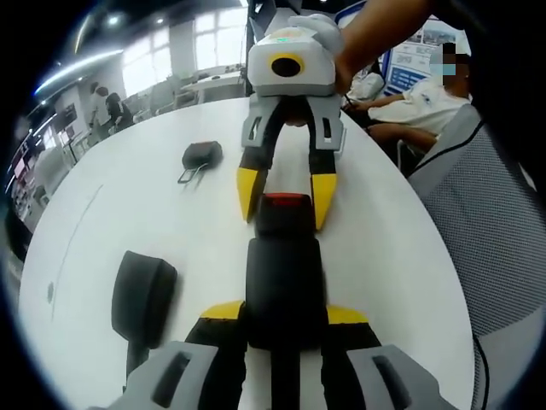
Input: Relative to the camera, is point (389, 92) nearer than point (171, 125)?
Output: no
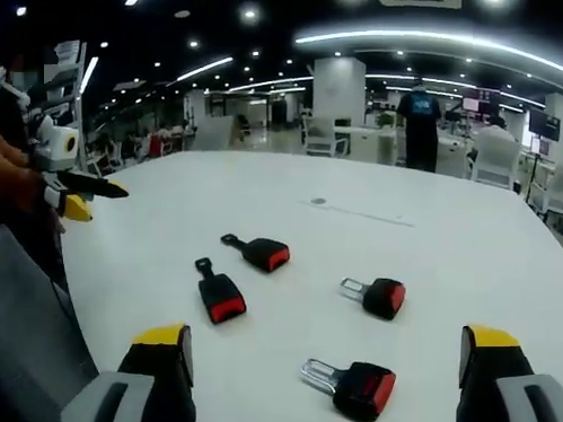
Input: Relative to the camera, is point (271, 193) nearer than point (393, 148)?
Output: yes
